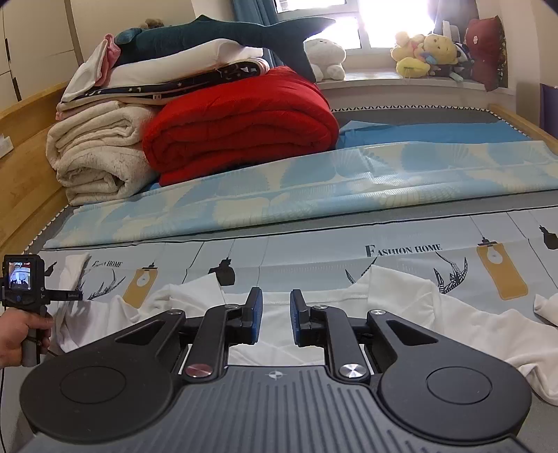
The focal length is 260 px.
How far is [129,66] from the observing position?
2.274 ft

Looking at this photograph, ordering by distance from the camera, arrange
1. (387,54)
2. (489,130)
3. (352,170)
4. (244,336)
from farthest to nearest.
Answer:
(387,54), (489,130), (352,170), (244,336)

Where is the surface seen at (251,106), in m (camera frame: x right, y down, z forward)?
(-0.061, -0.316, 0.596)

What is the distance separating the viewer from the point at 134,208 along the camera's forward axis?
73.6 cm

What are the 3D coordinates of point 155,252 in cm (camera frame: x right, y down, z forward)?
(-25.6, 3.9, 51.6)

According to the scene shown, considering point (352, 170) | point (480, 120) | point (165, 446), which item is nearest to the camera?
point (165, 446)

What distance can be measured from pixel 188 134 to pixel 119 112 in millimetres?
312

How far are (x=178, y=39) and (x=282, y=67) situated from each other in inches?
15.25

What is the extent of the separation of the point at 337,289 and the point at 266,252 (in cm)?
14.6

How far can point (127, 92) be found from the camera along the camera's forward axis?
68.7cm

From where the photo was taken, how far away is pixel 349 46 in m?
1.53

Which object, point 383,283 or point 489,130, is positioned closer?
point 383,283

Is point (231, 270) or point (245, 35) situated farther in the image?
point (245, 35)

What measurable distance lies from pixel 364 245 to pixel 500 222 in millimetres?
277

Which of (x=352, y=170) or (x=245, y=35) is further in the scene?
(x=245, y=35)

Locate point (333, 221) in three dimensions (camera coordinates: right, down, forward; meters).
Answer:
(0.104, -0.023, 0.467)

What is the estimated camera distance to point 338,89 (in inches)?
39.06

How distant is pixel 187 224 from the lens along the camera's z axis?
21.78 inches

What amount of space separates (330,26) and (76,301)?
37.64 inches

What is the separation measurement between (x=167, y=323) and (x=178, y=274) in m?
0.39

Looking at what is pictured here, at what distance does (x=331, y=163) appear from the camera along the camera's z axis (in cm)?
61.7

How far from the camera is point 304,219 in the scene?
1.619 ft

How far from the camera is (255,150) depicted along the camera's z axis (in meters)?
0.70
